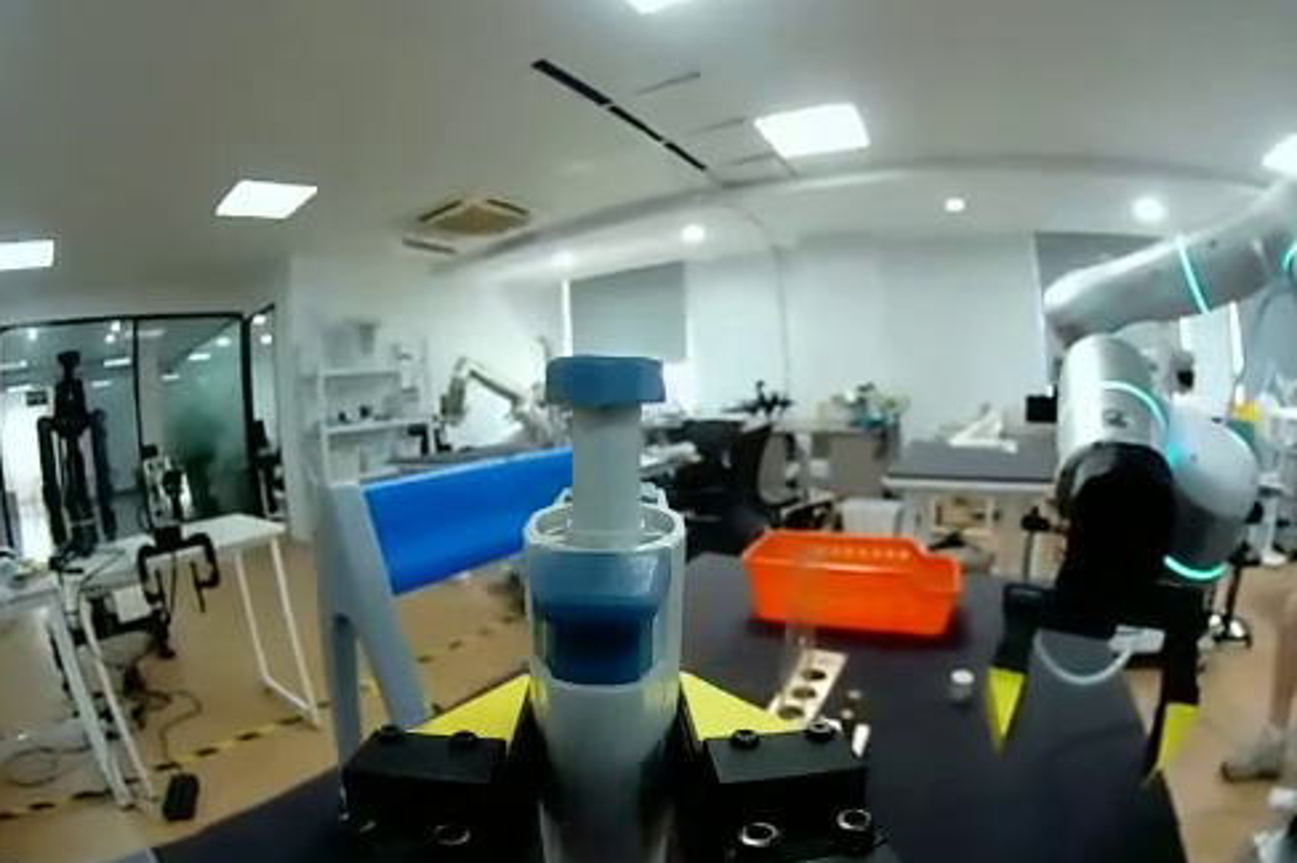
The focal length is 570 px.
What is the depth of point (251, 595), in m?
3.10
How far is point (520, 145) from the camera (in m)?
2.96
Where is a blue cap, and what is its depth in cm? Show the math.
Location: (587, 376)
Edges: (547, 380), (661, 380)
Size in pixels = 661 - 547 = 114 px
Actual size ≈ 1.6 cm
Distance from the camera = focal length * actual size / size in pixels = 570 * 1.6 / 114 = 8.0 cm
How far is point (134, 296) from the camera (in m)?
3.96
